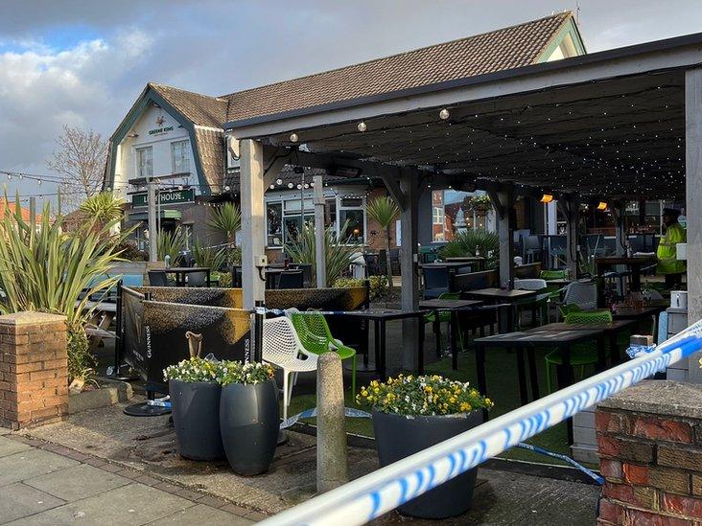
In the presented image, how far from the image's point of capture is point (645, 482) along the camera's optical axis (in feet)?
8.24

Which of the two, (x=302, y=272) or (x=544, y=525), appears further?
(x=302, y=272)

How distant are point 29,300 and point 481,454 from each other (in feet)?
20.0

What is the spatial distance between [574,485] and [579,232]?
45.4 feet

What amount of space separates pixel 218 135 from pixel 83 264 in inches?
812

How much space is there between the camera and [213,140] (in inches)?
1039

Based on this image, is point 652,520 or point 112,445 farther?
point 112,445

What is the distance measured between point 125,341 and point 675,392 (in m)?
6.38

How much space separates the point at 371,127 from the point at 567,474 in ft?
11.5

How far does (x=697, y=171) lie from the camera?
4.41 metres

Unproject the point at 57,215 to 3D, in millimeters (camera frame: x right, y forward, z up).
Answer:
(-2862, 6787, 467)

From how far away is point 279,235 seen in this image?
85.5 feet

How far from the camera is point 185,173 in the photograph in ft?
86.8

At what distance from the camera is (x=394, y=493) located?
135cm

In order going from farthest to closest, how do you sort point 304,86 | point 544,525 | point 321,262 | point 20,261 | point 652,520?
point 304,86 → point 321,262 → point 20,261 → point 544,525 → point 652,520

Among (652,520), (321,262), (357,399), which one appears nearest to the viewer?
(652,520)

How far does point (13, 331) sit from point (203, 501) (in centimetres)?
260

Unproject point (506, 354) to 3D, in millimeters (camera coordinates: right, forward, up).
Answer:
(2025, 9328, -1200)

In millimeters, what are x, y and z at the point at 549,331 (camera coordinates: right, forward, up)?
(1662, 6009, -570)

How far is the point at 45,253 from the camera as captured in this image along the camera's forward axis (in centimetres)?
663

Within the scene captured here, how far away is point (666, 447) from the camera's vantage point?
2462 mm

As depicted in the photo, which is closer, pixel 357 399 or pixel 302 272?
pixel 357 399

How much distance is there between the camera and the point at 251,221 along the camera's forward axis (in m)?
6.93
